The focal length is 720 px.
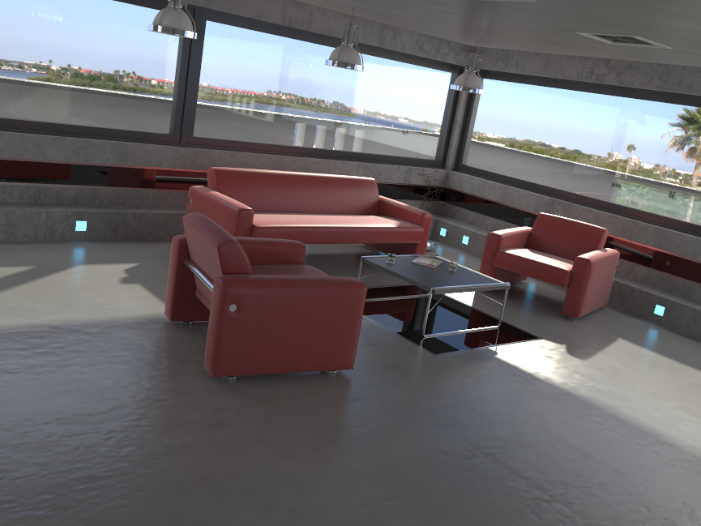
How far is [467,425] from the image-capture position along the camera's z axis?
451cm

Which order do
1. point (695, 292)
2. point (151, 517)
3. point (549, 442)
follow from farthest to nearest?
point (695, 292) > point (549, 442) > point (151, 517)

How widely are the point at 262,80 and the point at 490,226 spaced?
3.76 meters

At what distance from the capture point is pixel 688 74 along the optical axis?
7820 mm

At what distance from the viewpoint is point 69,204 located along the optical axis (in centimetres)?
728

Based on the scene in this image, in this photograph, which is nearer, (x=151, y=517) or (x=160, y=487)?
(x=151, y=517)

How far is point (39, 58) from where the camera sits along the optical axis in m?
6.89

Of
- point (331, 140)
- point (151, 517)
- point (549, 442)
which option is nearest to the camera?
point (151, 517)

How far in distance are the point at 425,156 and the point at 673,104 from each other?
347cm

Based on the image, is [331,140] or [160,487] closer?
[160,487]

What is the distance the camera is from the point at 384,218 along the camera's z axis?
837 cm

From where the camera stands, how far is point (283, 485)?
138 inches

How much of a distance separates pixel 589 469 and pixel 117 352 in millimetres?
3028

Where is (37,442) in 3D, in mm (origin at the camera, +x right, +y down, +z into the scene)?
(-1529, 875, 3539)

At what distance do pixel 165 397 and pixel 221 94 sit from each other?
4.79 m

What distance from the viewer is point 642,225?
326 inches

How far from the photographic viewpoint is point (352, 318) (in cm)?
484

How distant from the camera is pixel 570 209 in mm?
9011

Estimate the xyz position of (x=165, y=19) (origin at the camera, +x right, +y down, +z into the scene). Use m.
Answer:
(-1.46, -1.93, 5.70)

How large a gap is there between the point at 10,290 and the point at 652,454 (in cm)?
471

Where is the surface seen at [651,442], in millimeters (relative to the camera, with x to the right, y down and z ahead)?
(1993, 1184, 4733)

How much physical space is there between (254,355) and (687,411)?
3.29m

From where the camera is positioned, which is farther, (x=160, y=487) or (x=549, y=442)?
(x=549, y=442)
